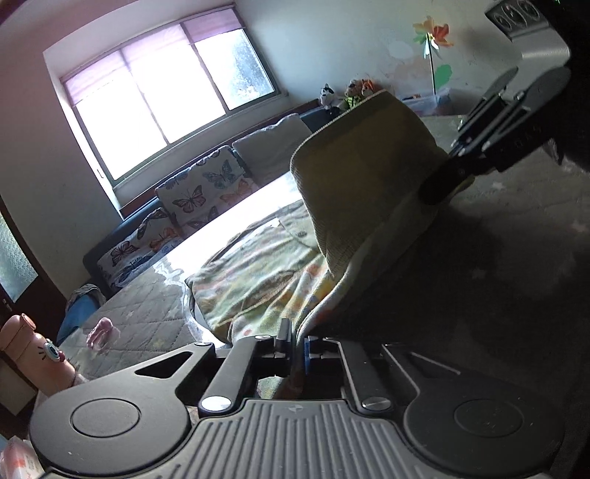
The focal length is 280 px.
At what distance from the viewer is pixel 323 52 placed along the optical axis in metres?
1.90

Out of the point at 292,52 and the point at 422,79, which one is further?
the point at 292,52

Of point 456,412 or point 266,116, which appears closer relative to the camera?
point 456,412

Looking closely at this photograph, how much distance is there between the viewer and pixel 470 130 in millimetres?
172

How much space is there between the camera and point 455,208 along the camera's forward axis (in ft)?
0.86

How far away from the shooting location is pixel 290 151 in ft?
6.29

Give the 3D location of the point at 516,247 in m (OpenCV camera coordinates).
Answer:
(0.189, -0.010, 0.180)

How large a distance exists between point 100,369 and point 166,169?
2.38 m

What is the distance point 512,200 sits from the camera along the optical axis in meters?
0.23

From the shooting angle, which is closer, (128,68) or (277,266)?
(277,266)

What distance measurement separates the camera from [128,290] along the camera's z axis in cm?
51.8

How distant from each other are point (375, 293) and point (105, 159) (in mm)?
2826

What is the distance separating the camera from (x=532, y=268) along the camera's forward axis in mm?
157

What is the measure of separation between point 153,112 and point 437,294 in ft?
9.49

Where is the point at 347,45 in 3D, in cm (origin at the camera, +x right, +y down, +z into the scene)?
(40.5, -171.2, 167.1)

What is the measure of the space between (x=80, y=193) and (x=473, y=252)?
216.3cm

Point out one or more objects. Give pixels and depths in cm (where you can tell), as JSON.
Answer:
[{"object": "olive ribbed band", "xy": [369, 177]}, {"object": "pink cartoon bottle", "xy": [33, 361]}, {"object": "floral green-yellow buttoned garment", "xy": [258, 280], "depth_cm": 31.5}]

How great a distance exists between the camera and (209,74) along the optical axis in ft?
7.51
